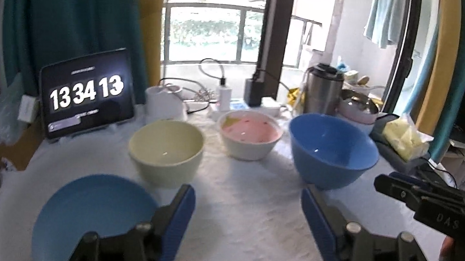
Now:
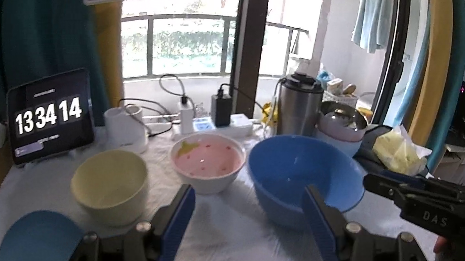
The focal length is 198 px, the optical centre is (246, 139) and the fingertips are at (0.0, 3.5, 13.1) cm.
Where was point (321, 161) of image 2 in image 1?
[343, 137]
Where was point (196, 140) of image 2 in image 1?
[240, 115]
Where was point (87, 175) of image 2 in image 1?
[144, 139]
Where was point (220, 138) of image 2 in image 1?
[258, 114]
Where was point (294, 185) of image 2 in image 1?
[321, 155]
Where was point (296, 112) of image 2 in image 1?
[321, 96]
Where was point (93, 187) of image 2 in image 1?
[152, 149]
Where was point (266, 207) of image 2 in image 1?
[301, 170]
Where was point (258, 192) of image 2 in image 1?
[295, 157]
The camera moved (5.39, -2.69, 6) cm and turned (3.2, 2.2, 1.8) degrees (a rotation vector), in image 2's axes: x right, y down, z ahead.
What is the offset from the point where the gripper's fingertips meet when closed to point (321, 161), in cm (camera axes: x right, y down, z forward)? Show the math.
In image 1: (343, 137)
Lens distortion: too large to triangulate
Depth ≈ 31.0 cm
Right of the camera ≈ 12.5 cm
Down from the camera ≈ 3.7 cm
Offset = (right, down, depth) − fingertips = (12.5, 3.7, 31.0) − (0.0, 3.5, 13.1) = (12.5, 0.2, 17.9) cm
If I closed now, would that point be between the fingertips? no
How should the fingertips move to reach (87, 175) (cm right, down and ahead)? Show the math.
In image 1: (144, 139)
Lens distortion: too large to triangulate
Depth ≈ 21.7 cm
Right of the camera ≈ -23.4 cm
Down from the camera ≈ 5.3 cm
Offset = (right, down, depth) − fingertips = (-23.4, 5.3, 21.7) − (0.0, 3.5, 13.1) = (-23.4, 1.8, 8.6) cm
If I closed now, would that point be between the fingertips? no
